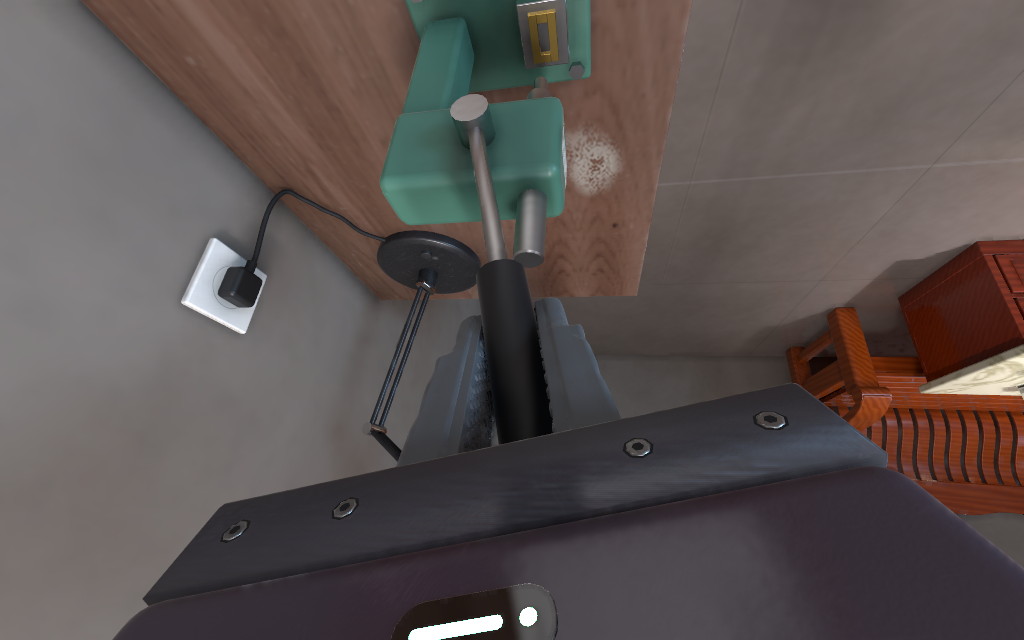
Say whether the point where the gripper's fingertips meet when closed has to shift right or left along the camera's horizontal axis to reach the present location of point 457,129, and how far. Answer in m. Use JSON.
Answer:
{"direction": "left", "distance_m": 0.033}

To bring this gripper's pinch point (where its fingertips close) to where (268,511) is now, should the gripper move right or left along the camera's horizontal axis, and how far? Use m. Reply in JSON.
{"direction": "left", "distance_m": 0.046}

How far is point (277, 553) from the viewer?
0.07m

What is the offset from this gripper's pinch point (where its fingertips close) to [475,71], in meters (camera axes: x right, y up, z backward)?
(-0.033, 0.223, -0.172)

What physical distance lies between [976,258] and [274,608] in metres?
2.70

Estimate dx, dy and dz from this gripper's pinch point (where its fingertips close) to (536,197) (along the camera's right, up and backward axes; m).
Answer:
(0.013, 0.076, -0.051)

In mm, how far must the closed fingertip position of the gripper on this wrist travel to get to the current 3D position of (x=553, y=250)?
454

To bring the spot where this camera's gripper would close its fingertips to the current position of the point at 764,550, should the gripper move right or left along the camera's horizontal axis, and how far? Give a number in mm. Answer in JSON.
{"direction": "right", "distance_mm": 26}

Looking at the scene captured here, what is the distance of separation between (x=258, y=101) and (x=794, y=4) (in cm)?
128.8

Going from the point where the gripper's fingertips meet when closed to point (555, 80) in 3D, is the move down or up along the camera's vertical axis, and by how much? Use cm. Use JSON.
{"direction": "up", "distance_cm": 21.6}

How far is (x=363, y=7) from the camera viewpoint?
1.092 ft

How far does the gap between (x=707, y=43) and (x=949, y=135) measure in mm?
921

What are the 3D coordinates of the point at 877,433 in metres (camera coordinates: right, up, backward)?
(2.368, -0.735, -2.651)

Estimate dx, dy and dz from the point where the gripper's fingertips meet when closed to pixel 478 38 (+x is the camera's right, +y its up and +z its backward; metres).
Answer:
(-0.029, 0.234, -0.147)

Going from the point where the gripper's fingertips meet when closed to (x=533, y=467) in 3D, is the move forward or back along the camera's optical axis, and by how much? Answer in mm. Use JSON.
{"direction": "back", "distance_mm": 118}

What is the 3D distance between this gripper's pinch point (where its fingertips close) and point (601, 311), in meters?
2.56

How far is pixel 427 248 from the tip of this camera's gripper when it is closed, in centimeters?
45.7

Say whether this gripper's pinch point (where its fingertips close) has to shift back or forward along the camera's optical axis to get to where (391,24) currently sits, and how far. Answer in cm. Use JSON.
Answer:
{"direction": "forward", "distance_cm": 15.8}

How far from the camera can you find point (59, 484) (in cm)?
33.2

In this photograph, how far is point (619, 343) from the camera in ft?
10.31
